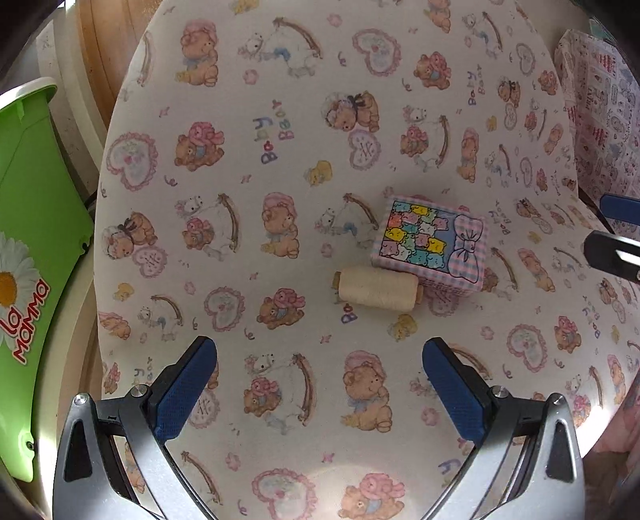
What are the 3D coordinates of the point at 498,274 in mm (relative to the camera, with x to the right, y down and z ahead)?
(140, 5, 154)

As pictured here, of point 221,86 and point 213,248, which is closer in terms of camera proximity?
point 221,86

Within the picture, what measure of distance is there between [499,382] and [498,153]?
0.202 m

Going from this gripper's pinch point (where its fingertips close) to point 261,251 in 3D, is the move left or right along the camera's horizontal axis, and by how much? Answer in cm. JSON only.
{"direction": "left", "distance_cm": 4.0}

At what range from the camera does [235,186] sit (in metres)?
0.150

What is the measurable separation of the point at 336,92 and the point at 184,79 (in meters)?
0.100

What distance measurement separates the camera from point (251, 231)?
0.164 m

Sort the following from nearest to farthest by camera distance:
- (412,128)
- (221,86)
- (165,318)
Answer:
(221,86), (412,128), (165,318)

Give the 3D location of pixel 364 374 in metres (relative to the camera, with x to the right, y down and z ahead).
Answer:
(0.026, 0.060, 0.128)

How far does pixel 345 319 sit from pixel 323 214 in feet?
0.236

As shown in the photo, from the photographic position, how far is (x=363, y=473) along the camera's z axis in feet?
0.299

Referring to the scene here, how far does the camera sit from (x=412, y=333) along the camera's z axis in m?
0.139

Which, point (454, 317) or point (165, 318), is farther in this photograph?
point (165, 318)

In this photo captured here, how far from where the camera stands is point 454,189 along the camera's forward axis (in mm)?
174

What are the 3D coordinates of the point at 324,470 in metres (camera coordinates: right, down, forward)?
(0.003, 0.104, 0.095)

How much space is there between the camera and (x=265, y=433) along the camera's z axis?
0.369 ft

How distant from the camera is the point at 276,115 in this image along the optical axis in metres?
0.131

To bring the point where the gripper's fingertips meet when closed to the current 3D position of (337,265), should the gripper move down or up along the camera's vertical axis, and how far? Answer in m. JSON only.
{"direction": "up", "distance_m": 0.037}

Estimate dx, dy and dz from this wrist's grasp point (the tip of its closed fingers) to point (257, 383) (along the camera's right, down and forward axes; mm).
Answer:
(-37, 35, 3)

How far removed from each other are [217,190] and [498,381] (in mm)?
214

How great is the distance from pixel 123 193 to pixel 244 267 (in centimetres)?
11.4

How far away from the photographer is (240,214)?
0.519 ft

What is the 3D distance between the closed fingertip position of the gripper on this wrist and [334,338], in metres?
0.022

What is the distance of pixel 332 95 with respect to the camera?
0.128 metres

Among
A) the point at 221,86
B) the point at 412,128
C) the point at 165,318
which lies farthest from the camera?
the point at 165,318

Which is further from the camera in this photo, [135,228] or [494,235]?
[494,235]

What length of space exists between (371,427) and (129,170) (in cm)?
22.7
